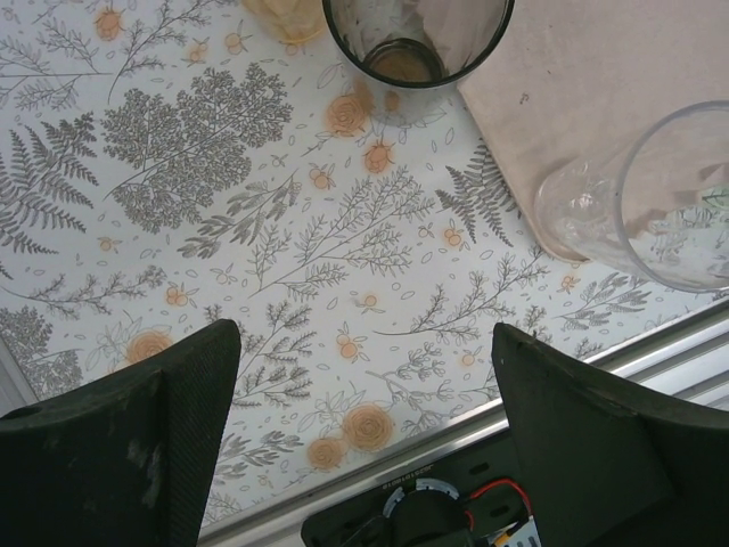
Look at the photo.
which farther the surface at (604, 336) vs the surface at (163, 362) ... The surface at (604, 336)
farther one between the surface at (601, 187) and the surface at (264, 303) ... The surface at (264, 303)
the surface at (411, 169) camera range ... 333 millimeters
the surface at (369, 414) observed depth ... 357 millimeters
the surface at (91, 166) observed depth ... 339 millimeters
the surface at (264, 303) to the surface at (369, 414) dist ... 121 millimeters
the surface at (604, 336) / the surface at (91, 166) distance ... 417 millimeters
